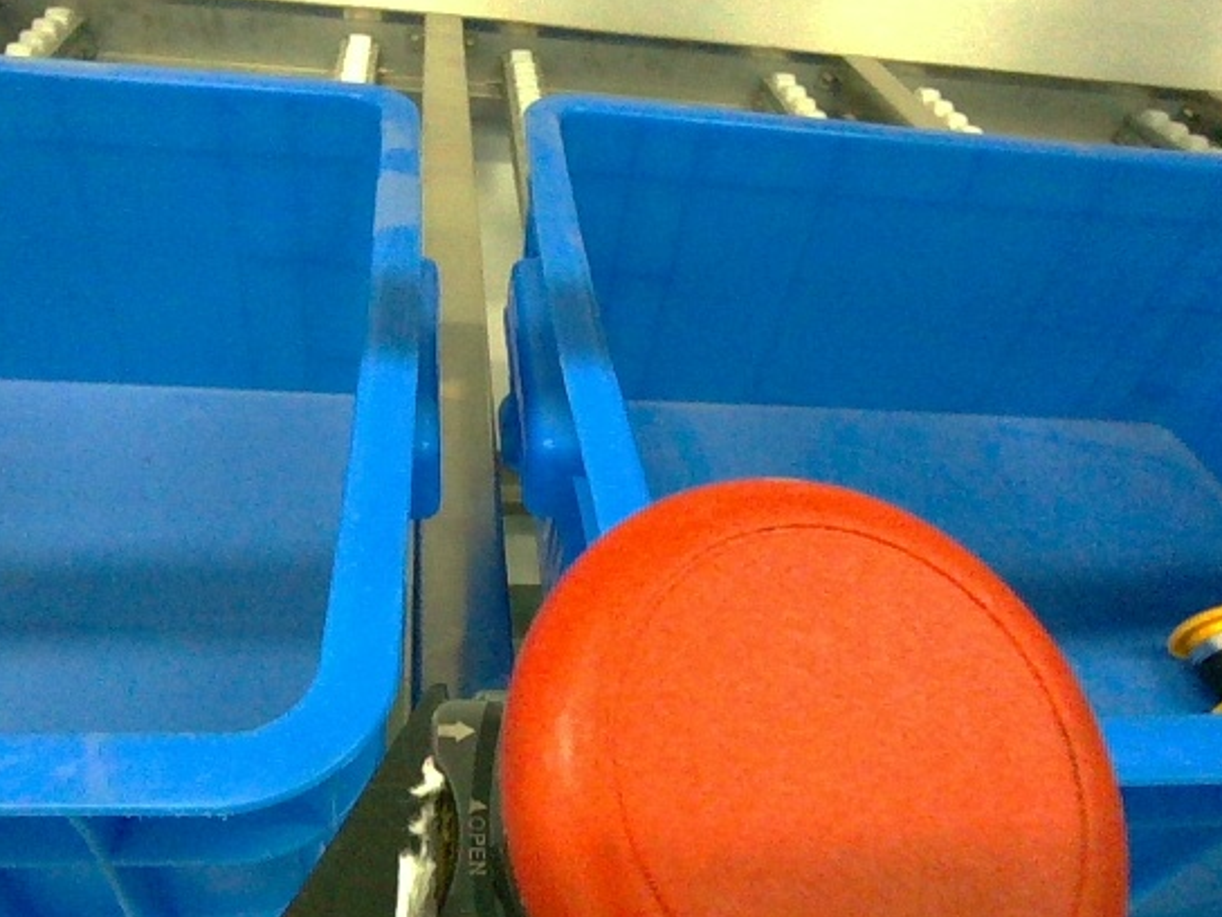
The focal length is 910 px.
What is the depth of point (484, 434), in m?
0.447
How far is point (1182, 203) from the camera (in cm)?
43.9
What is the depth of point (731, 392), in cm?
49.8
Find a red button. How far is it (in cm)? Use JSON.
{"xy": [812, 776], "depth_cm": 5.3}
